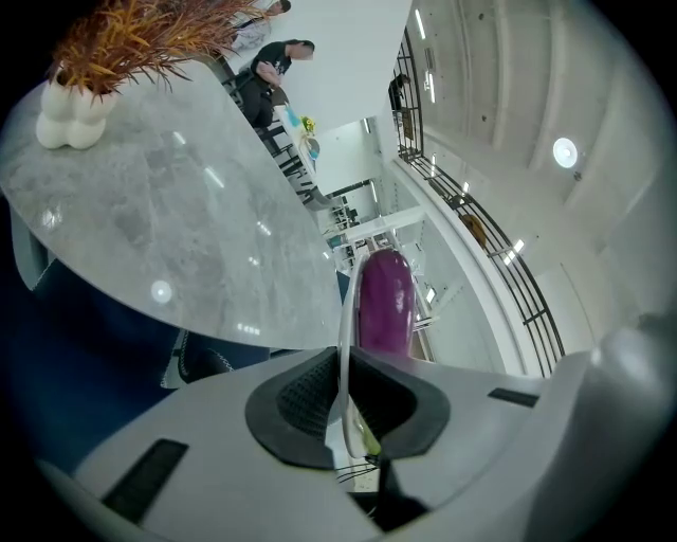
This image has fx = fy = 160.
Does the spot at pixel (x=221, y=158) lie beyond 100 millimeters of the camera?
yes
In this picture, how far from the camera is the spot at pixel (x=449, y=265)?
2896 millimeters from the camera.
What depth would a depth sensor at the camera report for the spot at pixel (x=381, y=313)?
Its depth is about 130 millimeters.
